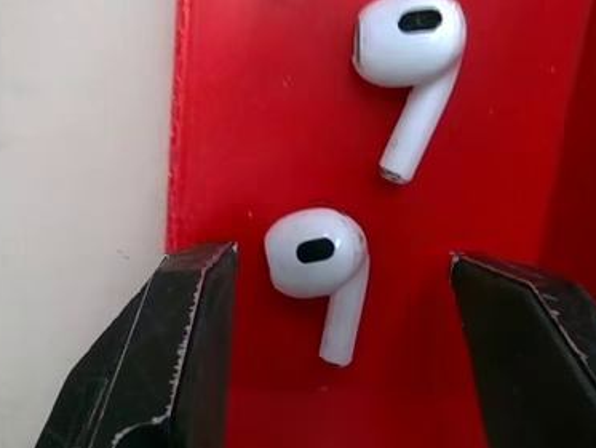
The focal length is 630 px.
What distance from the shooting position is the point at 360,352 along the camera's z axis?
11.7cm

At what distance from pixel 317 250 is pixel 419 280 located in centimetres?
2.4

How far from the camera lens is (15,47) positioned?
0.334 ft

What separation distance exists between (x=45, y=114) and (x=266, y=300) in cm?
4.9

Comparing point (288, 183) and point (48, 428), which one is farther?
point (288, 183)

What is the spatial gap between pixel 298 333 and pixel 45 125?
57mm

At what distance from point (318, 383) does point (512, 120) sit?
0.059 meters

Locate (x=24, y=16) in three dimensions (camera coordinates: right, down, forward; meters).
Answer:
(-0.044, -0.033, 0.101)

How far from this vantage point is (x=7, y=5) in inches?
3.95

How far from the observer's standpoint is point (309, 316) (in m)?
0.115

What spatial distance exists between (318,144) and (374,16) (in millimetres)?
23

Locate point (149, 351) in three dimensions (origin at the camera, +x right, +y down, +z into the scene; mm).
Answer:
(-16, 14, 68)

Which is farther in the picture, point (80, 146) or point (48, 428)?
point (80, 146)

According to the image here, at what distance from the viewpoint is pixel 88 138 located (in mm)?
106

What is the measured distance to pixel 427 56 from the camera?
97 mm

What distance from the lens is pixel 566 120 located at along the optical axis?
4.39 inches

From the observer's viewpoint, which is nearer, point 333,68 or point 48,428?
point 48,428

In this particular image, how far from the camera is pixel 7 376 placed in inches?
4.58

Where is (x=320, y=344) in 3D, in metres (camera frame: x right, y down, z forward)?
(0.004, 0.022, 0.114)

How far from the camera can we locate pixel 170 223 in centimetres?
10.8

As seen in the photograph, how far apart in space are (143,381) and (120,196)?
52mm
